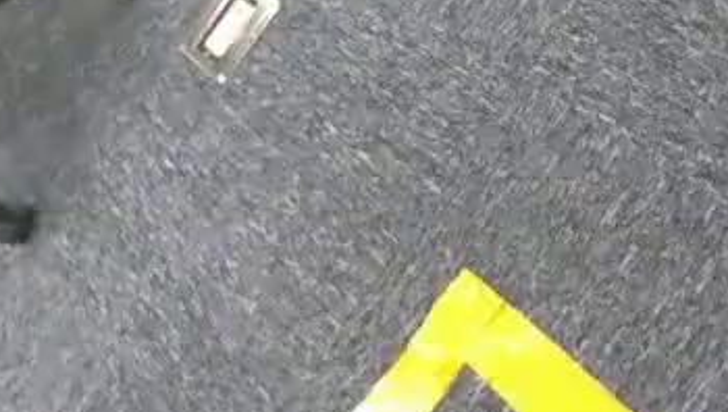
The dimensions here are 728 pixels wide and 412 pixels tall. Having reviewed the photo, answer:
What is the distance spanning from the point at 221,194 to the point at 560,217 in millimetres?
307

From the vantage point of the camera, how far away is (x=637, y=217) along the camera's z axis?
0.500m

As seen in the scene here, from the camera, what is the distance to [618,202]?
510 millimetres

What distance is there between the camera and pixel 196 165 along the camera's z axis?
0.771 m

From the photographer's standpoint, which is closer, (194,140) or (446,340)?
(446,340)

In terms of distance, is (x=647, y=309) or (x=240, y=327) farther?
(x=240, y=327)

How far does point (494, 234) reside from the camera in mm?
561

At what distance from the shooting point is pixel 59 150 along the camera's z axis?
90.1 centimetres

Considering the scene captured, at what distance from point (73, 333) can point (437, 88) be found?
0.384m

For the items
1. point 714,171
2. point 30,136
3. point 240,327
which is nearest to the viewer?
point 714,171

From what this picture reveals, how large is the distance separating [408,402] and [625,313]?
151 millimetres

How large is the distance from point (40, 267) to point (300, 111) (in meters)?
0.306

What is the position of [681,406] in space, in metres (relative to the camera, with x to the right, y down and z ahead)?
(0.163, 0.104, 0.452)

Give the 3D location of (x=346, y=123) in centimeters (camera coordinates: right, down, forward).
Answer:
(-1.1, -6.1, 67.6)

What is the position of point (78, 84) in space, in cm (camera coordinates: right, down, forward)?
(-26.9, -11.8, 91.7)

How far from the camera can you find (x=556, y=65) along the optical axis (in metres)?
0.569

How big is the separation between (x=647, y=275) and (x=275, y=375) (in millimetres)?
278

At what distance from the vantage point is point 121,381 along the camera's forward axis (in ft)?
2.452

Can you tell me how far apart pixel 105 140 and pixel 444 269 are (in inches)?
16.23

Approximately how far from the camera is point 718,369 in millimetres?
445

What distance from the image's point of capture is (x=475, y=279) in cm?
55.9

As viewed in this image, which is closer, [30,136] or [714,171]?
[714,171]

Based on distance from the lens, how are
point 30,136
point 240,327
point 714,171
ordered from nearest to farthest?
point 714,171, point 240,327, point 30,136
